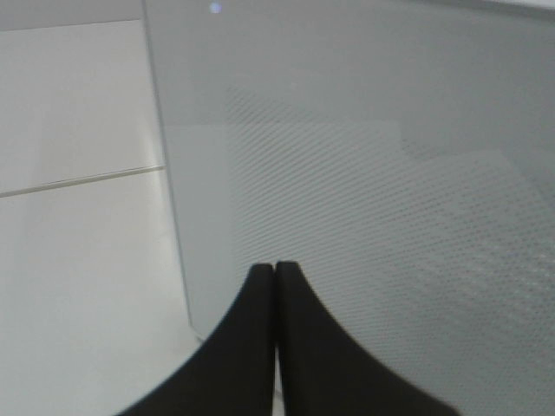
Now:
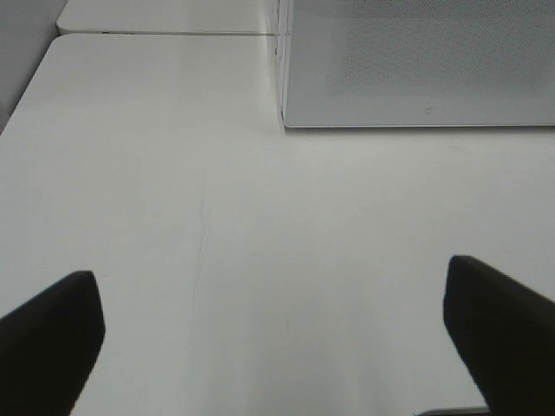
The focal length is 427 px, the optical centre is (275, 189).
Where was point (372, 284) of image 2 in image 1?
out of view
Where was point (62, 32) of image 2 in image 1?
out of view
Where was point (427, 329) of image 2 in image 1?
out of view
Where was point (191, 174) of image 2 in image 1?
out of view
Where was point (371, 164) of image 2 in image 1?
hidden
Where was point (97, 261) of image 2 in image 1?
out of view
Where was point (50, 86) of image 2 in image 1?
out of view
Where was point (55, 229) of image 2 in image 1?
out of view
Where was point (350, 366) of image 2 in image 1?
out of view
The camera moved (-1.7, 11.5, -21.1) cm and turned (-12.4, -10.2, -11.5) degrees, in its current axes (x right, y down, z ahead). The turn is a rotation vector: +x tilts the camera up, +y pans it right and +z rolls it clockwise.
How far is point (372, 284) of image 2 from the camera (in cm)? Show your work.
Same point in image 1: out of view, so can't triangulate
Depth ≈ 41.0 cm
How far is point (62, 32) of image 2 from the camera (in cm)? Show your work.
Same point in image 1: out of view, so can't triangulate
Depth ≈ 72.0 cm
